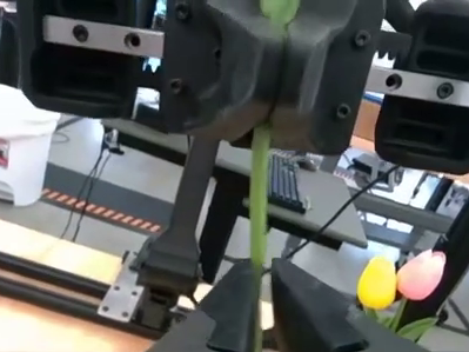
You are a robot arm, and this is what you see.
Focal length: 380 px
- Looking at the picture, what's the actual width of the flower near (419, 276)? Answer in mm.
- 31 millimetres
- Measure the flower near (419, 276) for me, longest side. Answer in mm.
- 50 millimetres
- How far back from the lens is the flower near (419, 276)? Answer in mm.
- 326 millimetres
